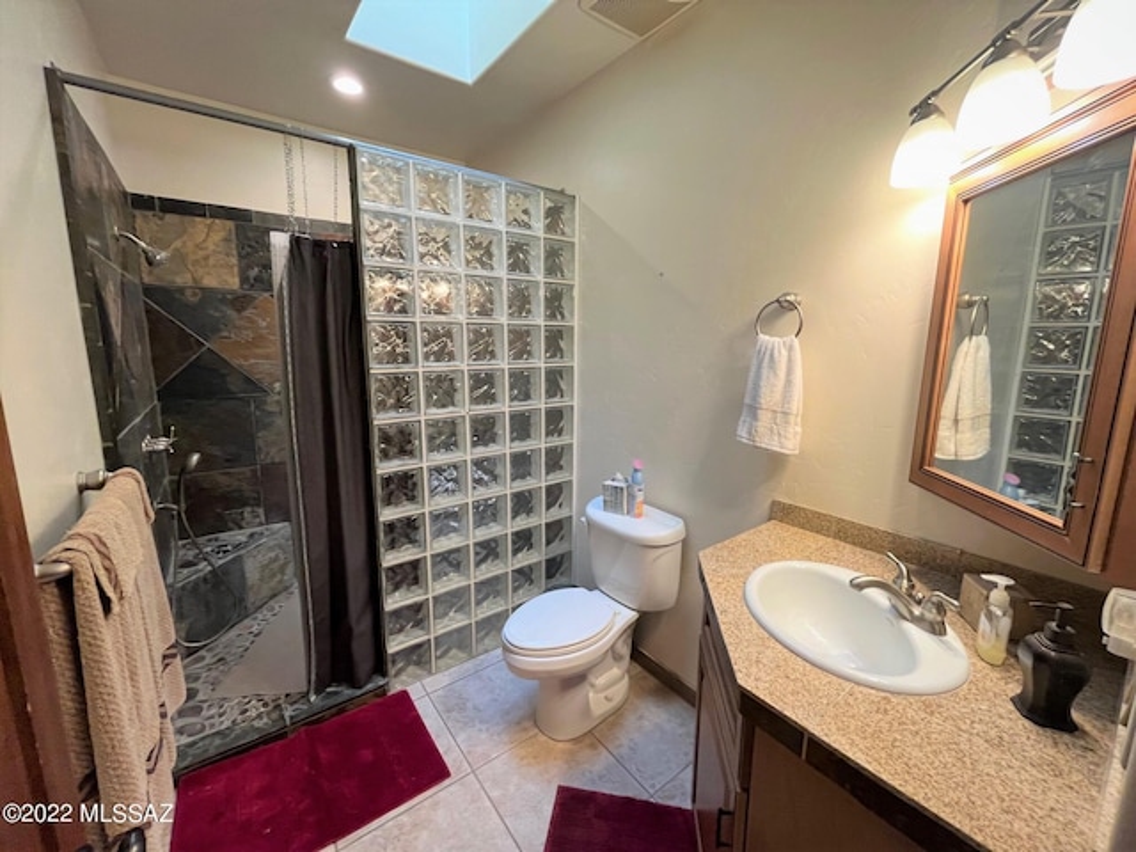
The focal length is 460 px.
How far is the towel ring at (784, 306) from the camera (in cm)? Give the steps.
Edge pixels: (754, 320), (804, 320)
Physical size: about 15.3 cm
Apparent size = 804 - 754 = 50 px
Distance = focal length * physical size / apparent size = 460 * 15.3 / 50 = 140.8 cm
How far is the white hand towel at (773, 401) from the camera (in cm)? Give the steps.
Edge pixels: (791, 335), (771, 451)
Physical size: about 35.4 cm
Apparent size = sqrt((791 - 771)^2 + (451 - 335)^2) = 118 px
Distance = focal length * physical size / apparent size = 460 * 35.4 / 118 = 138.0 cm
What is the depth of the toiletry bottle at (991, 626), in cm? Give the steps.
Edge pixels: (998, 575), (990, 665)
Physical size: about 17.0 cm
Apparent size = sqrt((998 - 990)^2 + (665 - 575)^2) = 90 px
Distance = focal length * physical size / apparent size = 460 * 17.0 / 90 = 86.9 cm
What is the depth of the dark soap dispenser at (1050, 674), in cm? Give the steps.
Edge pixels: (1060, 602), (1045, 728)
Physical size: about 19.9 cm
Apparent size = sqrt((1060 - 1045)^2 + (728 - 602)^2) = 127 px
Distance = focal length * physical size / apparent size = 460 * 19.9 / 127 = 72.1 cm
